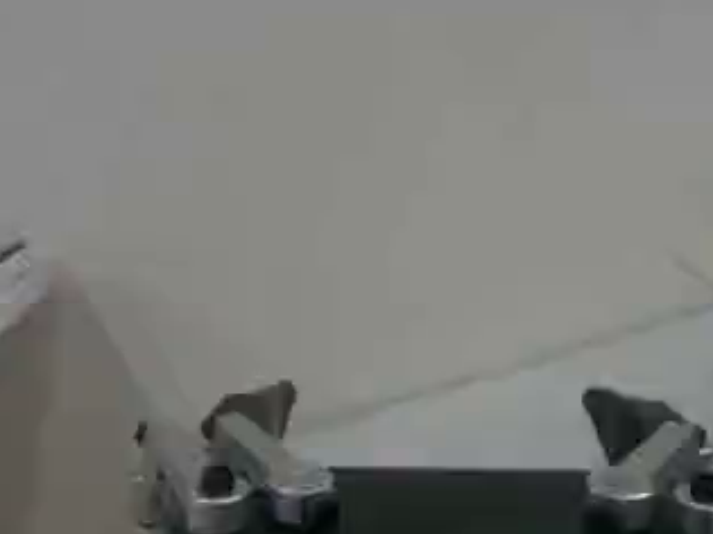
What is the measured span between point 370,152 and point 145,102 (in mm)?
180

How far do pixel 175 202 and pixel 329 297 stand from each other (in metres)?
0.15

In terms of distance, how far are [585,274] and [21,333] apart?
1.573 ft

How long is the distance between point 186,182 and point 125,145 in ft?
0.18

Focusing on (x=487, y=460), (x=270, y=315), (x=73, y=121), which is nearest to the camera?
(x=487, y=460)

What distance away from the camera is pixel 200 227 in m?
0.62

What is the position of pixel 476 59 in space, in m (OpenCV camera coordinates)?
(0.094, -0.162, 0.568)

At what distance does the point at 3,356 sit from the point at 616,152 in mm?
543

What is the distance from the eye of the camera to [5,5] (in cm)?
56.7

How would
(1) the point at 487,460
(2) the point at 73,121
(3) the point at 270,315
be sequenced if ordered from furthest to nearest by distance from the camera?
(3) the point at 270,315 → (2) the point at 73,121 → (1) the point at 487,460

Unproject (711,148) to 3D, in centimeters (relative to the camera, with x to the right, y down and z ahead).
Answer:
(29.1, -9.7, 58.6)

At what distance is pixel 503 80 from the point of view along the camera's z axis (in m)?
0.57

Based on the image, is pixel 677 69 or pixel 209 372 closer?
pixel 677 69

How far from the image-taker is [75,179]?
24.08 inches

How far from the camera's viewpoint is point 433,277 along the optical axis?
629 millimetres

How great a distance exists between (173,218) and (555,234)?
1.035 ft

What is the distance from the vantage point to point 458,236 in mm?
616

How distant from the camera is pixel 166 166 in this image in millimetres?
605

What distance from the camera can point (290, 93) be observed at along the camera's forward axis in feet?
1.91

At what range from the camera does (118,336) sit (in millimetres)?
658

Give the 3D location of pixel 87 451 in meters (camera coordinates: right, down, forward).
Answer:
(-0.240, 0.164, 0.698)

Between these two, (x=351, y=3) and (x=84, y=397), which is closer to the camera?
(x=351, y=3)
